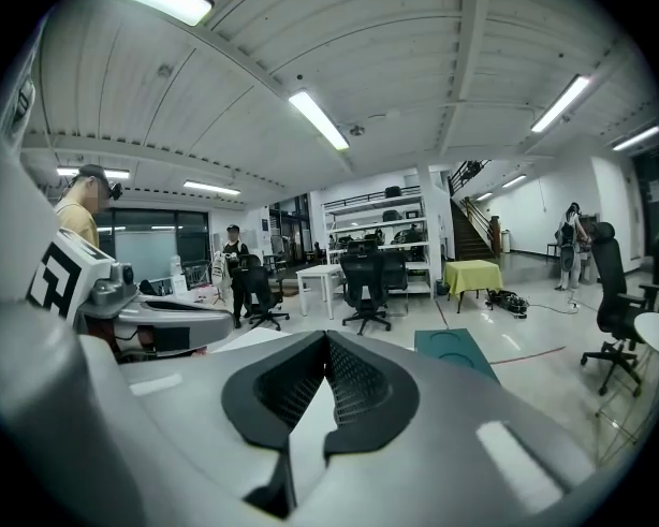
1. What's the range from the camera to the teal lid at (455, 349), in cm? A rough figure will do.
approx. 31 centimetres
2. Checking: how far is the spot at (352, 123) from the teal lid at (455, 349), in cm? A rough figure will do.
approx. 282 centimetres
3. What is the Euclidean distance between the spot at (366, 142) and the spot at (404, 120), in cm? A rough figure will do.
approx. 78 centimetres
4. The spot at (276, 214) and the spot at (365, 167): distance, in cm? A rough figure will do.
approx. 385 centimetres
